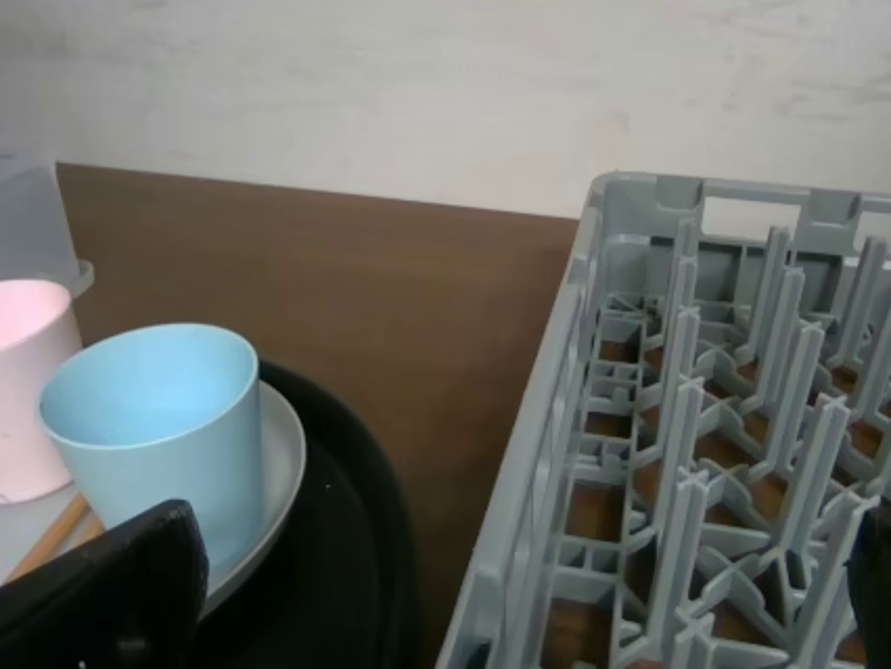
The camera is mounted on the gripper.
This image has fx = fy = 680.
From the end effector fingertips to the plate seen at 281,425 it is 27.4cm.
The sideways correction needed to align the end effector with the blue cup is 16.1cm left.
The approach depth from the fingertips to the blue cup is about 17.0cm.
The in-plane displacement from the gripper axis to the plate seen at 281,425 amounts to 12.2cm left and 13.1cm down.
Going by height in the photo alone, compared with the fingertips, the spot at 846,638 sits lower.
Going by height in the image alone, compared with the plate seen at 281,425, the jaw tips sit lower.
